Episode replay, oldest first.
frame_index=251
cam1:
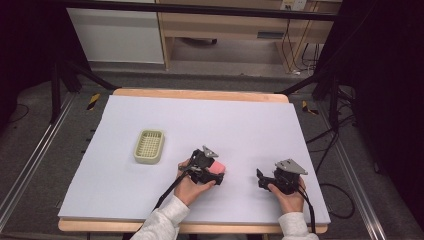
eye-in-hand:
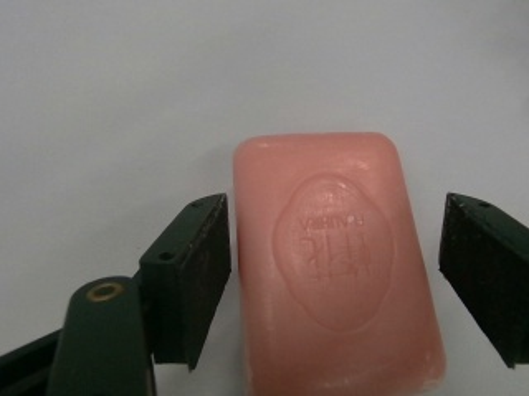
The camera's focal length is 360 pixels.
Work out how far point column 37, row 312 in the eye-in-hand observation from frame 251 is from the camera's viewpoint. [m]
0.117 m.
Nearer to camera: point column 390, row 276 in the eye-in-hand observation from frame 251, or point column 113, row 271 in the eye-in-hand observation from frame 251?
Point column 390, row 276 in the eye-in-hand observation from frame 251.
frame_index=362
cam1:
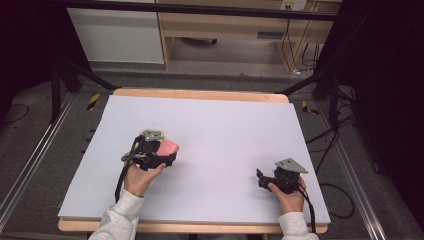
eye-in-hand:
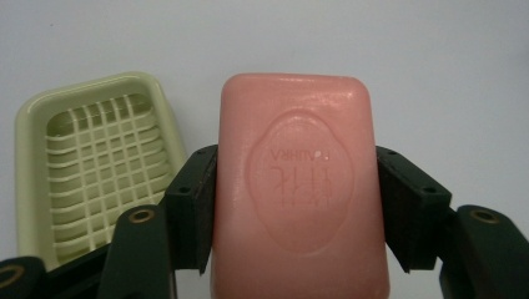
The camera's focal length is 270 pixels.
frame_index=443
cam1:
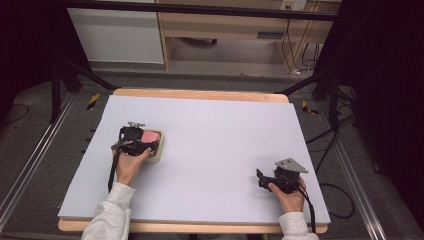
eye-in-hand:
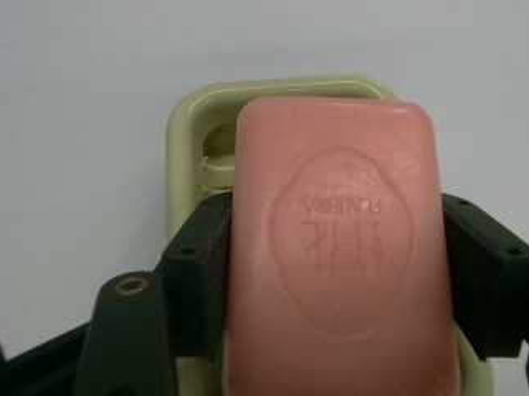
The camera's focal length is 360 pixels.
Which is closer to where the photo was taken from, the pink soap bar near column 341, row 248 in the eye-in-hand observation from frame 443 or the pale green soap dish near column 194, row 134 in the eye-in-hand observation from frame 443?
The pink soap bar.
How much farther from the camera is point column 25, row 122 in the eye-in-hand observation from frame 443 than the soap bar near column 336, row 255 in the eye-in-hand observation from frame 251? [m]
0.079 m.
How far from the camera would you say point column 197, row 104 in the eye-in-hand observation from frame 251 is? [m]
0.146 m.
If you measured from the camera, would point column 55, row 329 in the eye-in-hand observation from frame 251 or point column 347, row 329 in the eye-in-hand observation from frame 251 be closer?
Point column 347, row 329 in the eye-in-hand observation from frame 251.
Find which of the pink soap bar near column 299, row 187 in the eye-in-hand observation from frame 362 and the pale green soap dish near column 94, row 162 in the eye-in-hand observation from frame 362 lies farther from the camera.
The pale green soap dish.
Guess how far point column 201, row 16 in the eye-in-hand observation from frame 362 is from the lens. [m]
0.254 m.
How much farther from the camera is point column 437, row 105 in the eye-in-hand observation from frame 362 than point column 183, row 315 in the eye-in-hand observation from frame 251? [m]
0.155 m.
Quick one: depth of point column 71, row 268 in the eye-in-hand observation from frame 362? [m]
0.061 m.
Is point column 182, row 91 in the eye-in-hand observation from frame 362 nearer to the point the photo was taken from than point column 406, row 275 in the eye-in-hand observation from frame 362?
No.
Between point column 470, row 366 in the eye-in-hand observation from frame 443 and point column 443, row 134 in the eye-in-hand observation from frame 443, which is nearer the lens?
Point column 470, row 366 in the eye-in-hand observation from frame 443.
